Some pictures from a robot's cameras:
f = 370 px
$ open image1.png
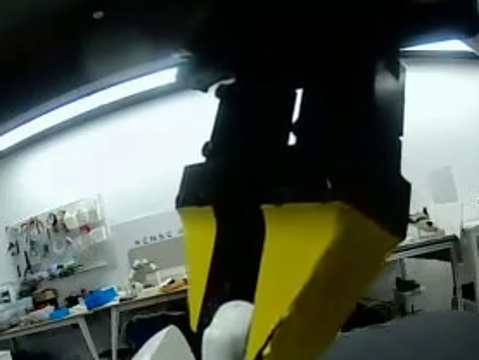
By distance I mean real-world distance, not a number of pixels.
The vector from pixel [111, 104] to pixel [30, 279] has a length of 6.2 feet.
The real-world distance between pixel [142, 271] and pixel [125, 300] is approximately 1.5 feet.
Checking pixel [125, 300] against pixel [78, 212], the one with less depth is pixel [125, 300].
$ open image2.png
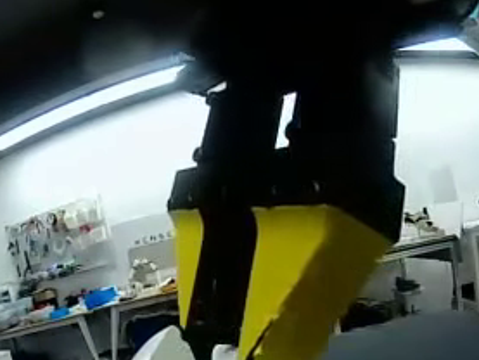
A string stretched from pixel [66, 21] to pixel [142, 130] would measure 4.3 feet.
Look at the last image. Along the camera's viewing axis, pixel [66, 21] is 9.3 feet out.
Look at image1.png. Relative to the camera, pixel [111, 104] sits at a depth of 11.3 feet.
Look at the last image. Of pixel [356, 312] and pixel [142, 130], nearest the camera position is pixel [356, 312].
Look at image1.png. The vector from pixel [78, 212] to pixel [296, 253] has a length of 11.5 feet.
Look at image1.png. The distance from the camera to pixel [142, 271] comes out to 9.9 feet.
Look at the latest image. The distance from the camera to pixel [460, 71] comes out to 10.6 feet.
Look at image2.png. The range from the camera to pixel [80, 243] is 10.4 feet.
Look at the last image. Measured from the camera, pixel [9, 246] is 10.6 feet away.
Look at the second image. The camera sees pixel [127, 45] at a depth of 9.8 feet.
